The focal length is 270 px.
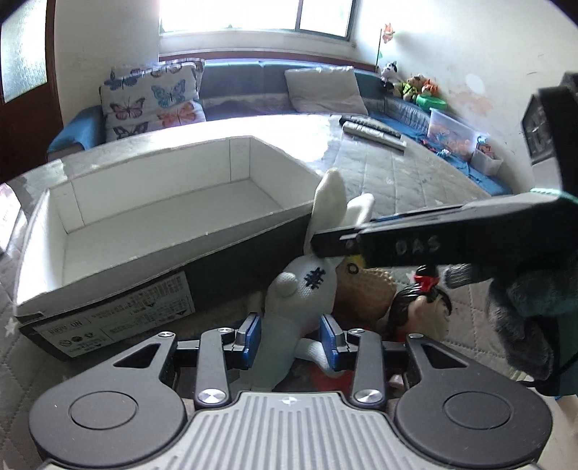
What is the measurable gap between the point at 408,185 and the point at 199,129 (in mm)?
425

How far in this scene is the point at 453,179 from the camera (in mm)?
483

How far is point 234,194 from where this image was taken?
0.34 m

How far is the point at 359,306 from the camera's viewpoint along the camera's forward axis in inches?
8.01

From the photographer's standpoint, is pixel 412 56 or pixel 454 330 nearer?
pixel 454 330

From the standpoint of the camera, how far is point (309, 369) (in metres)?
0.19

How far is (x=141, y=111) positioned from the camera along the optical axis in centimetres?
118.2

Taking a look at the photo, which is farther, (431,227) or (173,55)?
(173,55)

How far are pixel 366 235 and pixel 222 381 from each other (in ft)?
0.29

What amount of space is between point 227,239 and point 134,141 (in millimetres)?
460

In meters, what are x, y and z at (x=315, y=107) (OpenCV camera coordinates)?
(0.168, -1.060, 1.723)

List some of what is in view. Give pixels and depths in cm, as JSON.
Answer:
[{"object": "tan peanut toy", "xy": [365, 293], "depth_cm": 20.0}, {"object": "black-haired doll", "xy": [422, 310], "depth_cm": 17.5}, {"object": "empty open cardboard box", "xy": [155, 213], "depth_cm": 29.1}, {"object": "white plush rabbit", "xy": [303, 293], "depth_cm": 17.3}]

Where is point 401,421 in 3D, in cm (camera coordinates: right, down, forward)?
(2.5, 3.8, 5.0)

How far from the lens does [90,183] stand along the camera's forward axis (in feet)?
0.78

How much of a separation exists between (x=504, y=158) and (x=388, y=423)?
2152mm

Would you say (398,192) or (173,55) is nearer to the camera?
(398,192)

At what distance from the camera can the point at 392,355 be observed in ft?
0.30

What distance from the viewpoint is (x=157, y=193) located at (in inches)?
11.80
